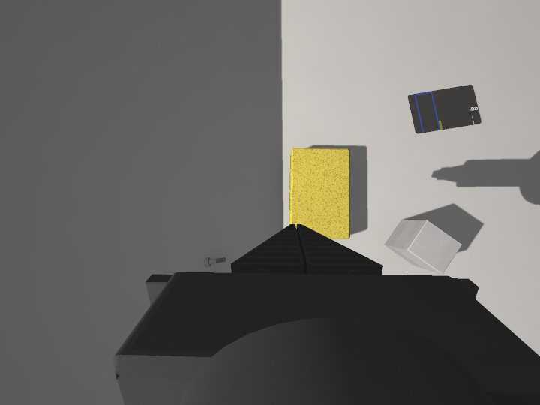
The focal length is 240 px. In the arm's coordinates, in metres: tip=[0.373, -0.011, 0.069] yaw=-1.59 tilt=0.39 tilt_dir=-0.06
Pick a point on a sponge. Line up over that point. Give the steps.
Sponge: pixel (321, 190)
Going straight down, the gripper lands at: (285, 224)
Error right in the image ~ 0.041 m
Error up in the image ~ 0.042 m
Image right, in the arm's axes = (cos(yaw), sin(yaw)) = (cos(-1.59), sin(-1.59)) = (-0.019, -1.000)
Image up, in the arm's axes = (-sin(yaw), cos(yaw)) = (1.000, -0.019)
Move = error right * image right + error up * image up = 0.041 * (-0.019, -1.000) + 0.042 * (1.000, -0.019) = (0.041, -0.042) m
Goal = tip + move = (0.373, -0.011) + (0.041, -0.042) = (0.414, -0.053) m
Distance to move = sqrt(0.041**2 + (-0.042)**2) = 0.059 m
Lined up to begin with (within 0.02 m)? 0.059 >= 0.02, so no
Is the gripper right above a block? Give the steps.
Block: pixel (423, 244)
Going straight down, the gripper lands at: (285, 224)
Error right in the image ~ 0.140 m
Error up in the image ~ -0.018 m
Image right, in the arm's axes = (cos(yaw), sin(yaw)) = (cos(-1.59), sin(-1.59)) = (-0.019, -1.000)
Image up, in the arm's axes = (-sin(yaw), cos(yaw)) = (1.000, -0.019)
Move = error right * image right + error up * image up = 0.140 * (-0.019, -1.000) + (-0.018) * (1.000, -0.019) = (-0.021, -0.140) m
Goal = tip + move = (0.373, -0.011) + (-0.021, -0.140) = (0.352, -0.151) m
Distance to move = sqrt((-0.021)**2 + (-0.140)**2) = 0.142 m
Lined up (within 0.02 m)? 0.142 >= 0.02, so no
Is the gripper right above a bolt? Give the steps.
Bolt: pixel (210, 262)
Going straight down, the gripper lands at: (285, 224)
Error right in the image ~ -0.094 m
Error up in the image ~ -0.047 m
Image right, in the arm's axes = (cos(yaw), sin(yaw)) = (cos(-1.59), sin(-1.59)) = (-0.019, -1.000)
Image up, in the arm's axes = (-sin(yaw), cos(yaw)) = (1.000, -0.019)
Move = error right * image right + error up * image up = -0.094 * (-0.019, -1.000) + (-0.047) * (1.000, -0.019) = (-0.045, 0.095) m
Goal = tip + move = (0.373, -0.011) + (-0.045, 0.095) = (0.328, 0.084) m
Distance to move = sqrt((-0.045)**2 + 0.095**2) = 0.105 m
Lined up (within 0.02 m)? 0.105 >= 0.02, so no
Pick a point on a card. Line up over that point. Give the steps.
Card: pixel (444, 109)
Going straight down, the gripper lands at: (285, 224)
Error right in the image ~ 0.207 m
Error up in the image ~ 0.154 m
Image right, in the arm's axes = (cos(yaw), sin(yaw)) = (cos(-1.59), sin(-1.59)) = (-0.019, -1.000)
Image up, in the arm's axes = (-sin(yaw), cos(yaw)) = (1.000, -0.019)
Move = error right * image right + error up * image up = 0.207 * (-0.019, -1.000) + 0.154 * (1.000, -0.019) = (0.150, -0.210) m
Goal = tip + move = (0.373, -0.011) + (0.150, -0.210) = (0.523, -0.221) m
Distance to move = sqrt(0.150**2 + (-0.210)**2) = 0.258 m
Lined up to begin with (within 0.02 m)? 0.258 >= 0.02, so no
